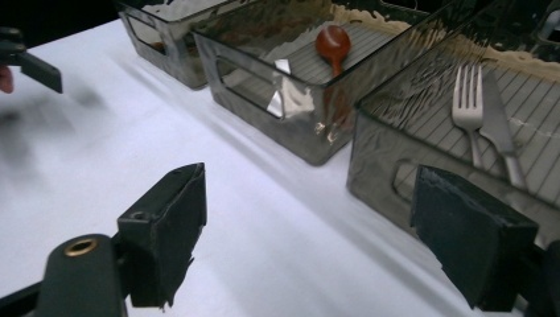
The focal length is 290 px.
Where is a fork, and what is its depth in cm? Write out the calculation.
Pixel: (468, 91)
Opposite edges: (452, 116), (482, 116)
Span in the image = 482 − 452 = 30 px
True span ≈ 2.5 cm
Depth = focal length × true span ÷ span in the image = 290 × 2.5 ÷ 30 = 24.2 cm
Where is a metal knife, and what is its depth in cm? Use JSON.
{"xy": [494, 130], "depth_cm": 23.9}
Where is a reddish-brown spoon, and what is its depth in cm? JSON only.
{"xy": [333, 44], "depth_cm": 33.2}
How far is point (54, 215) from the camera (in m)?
0.221
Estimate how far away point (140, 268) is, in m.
0.063
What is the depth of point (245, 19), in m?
0.302
